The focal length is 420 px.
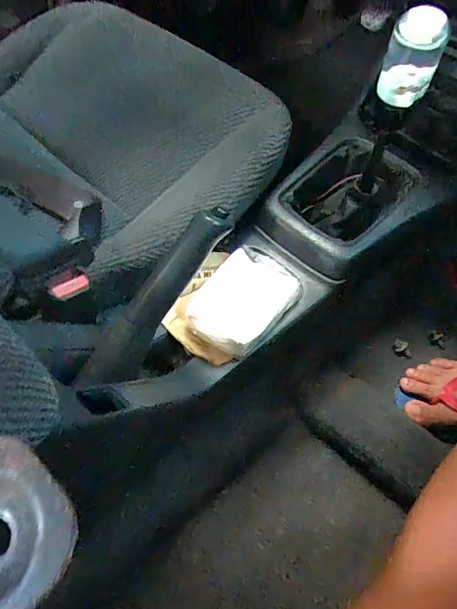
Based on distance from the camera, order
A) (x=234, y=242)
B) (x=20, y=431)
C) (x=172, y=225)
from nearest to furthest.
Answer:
1. (x=20, y=431)
2. (x=172, y=225)
3. (x=234, y=242)

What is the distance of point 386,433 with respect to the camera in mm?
564

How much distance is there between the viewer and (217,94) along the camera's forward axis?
0.516m

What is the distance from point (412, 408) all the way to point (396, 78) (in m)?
0.420

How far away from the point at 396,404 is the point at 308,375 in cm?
12.7

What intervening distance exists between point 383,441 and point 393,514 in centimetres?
8.8

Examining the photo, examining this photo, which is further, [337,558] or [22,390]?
[337,558]

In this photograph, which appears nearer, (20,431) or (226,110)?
(20,431)

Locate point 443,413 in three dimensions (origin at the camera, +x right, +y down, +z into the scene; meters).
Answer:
(0.289, 0.147, 0.563)

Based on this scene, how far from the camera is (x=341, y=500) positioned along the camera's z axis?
53.7cm

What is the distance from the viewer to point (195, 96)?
528mm

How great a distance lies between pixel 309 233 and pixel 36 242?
329 mm

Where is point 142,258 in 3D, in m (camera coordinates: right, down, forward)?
(-0.094, -0.050, 0.455)

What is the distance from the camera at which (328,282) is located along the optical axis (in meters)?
0.487

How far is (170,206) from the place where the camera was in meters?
0.472

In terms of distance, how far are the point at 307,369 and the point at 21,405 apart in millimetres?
428

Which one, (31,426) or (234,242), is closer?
(31,426)

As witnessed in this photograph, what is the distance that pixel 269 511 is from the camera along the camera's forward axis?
526 mm

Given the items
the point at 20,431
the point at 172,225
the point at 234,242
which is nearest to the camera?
the point at 20,431

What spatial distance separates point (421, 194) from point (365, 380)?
0.263 m

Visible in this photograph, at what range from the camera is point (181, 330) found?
0.458m

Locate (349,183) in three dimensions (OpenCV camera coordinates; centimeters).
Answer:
(15.4, -15.5, 53.2)

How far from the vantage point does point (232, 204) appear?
0.475 meters
